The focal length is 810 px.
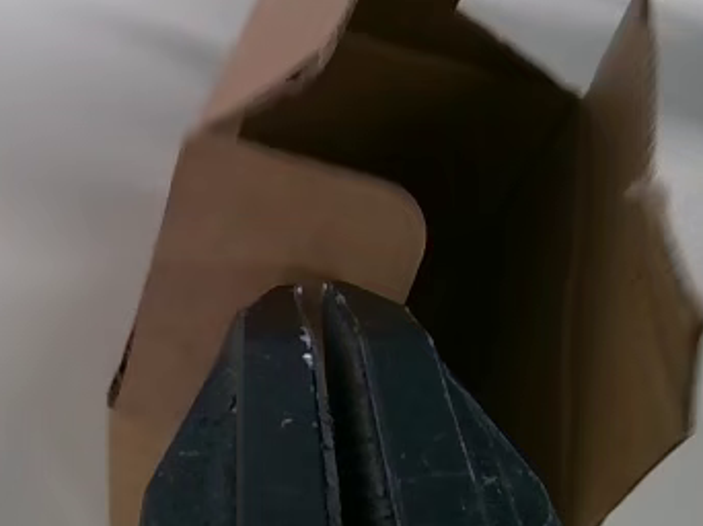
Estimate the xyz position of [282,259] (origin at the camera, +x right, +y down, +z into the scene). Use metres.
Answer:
(-0.008, 0.000, 0.098)

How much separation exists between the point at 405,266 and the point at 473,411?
0.098 ft

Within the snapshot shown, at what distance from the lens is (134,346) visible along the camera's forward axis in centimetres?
10.9

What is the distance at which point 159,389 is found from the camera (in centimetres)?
10.9

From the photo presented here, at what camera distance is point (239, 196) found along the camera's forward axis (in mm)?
98

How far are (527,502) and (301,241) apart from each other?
1.68 inches

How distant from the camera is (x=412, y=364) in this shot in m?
0.074

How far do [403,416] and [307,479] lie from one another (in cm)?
1.0

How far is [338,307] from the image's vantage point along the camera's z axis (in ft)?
0.289

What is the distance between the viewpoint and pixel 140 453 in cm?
11.7

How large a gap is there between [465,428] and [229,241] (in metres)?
0.042

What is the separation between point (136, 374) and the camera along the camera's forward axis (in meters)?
0.109

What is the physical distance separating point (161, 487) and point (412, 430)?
21 mm

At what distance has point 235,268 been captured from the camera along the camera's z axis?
99 millimetres

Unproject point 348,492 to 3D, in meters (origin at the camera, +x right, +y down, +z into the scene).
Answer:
(0.000, 0.019, 0.067)

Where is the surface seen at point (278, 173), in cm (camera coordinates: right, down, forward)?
(-0.9, -1.1, 9.6)

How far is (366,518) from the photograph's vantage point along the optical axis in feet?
0.207
